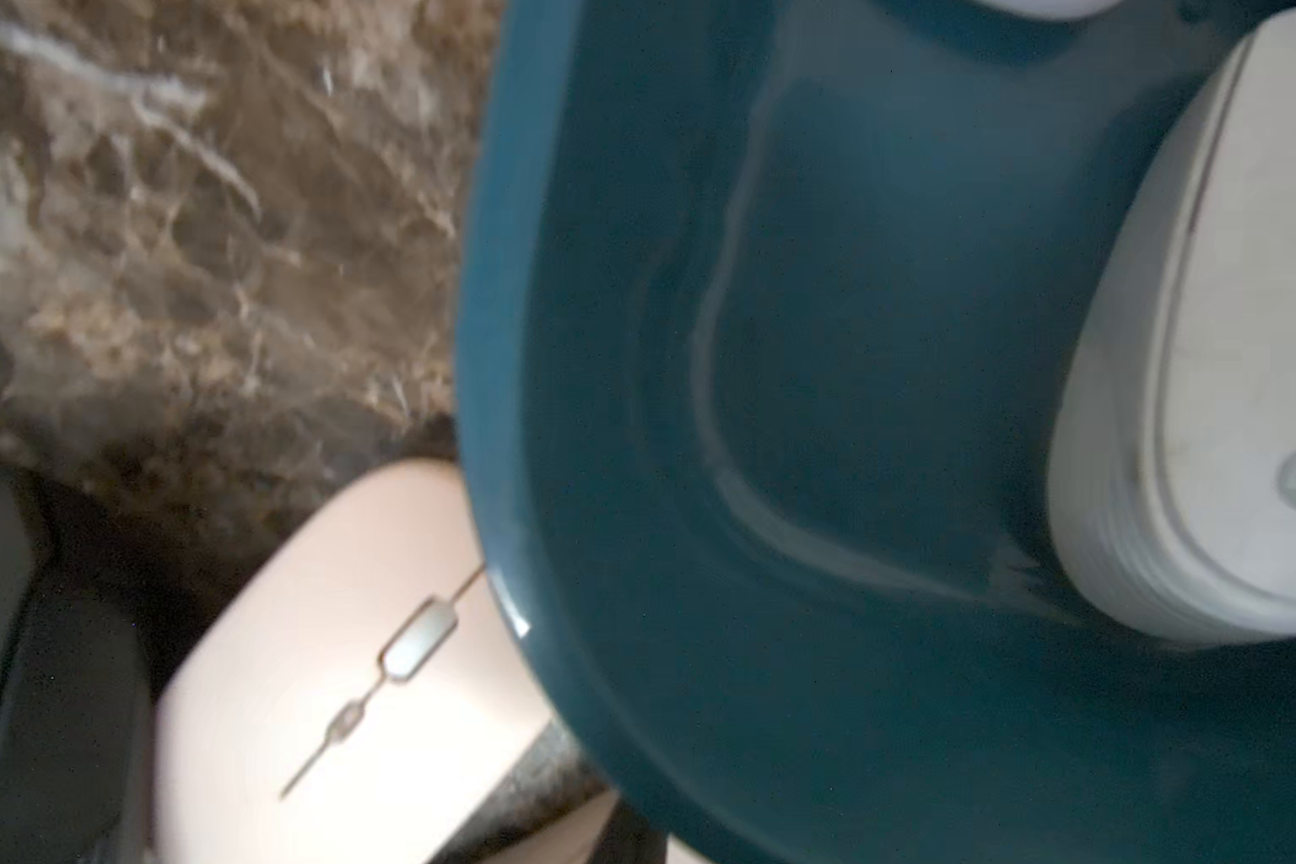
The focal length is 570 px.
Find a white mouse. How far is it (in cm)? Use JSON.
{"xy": [350, 710], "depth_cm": 10.2}
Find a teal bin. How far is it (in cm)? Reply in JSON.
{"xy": [811, 172], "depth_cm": 9.9}
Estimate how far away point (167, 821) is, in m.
0.108
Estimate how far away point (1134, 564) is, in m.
0.091
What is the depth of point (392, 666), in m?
0.101
